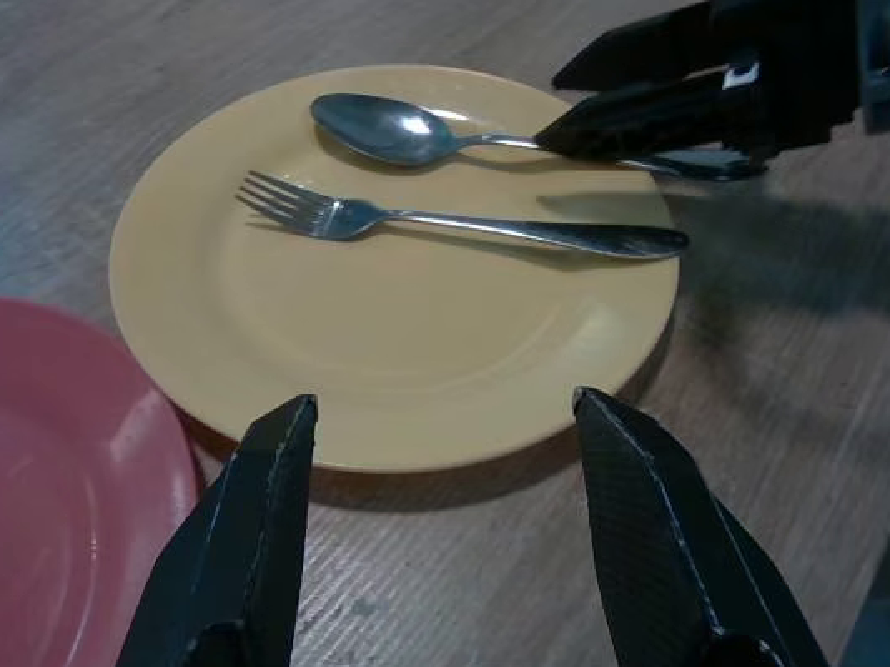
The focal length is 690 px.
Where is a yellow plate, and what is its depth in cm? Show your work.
Pixel: (445, 346)
Edges: (110, 268), (677, 268)
Apparent size = 677 - 110 = 567 px
Physical size ≈ 21.4 cm
Depth = focal length · physical size / apparent size = 690 · 21.4 / 567 = 26.0 cm
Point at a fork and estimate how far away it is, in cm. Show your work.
Pixel: (315, 213)
Edges: (236, 197), (668, 257)
Apparent size = √((668 - 236)² + (257 - 197)²) = 436 px
Physical size ≈ 18.1 cm
Depth = focal length · physical size / apparent size = 690 · 18.1 / 436 = 28.6 cm
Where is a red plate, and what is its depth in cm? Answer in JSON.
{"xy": [19, 474], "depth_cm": 22.9}
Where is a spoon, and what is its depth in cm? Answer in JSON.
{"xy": [400, 133], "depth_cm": 31.3}
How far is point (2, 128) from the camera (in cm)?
36.4
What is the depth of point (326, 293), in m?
0.274
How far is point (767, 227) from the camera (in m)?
0.301
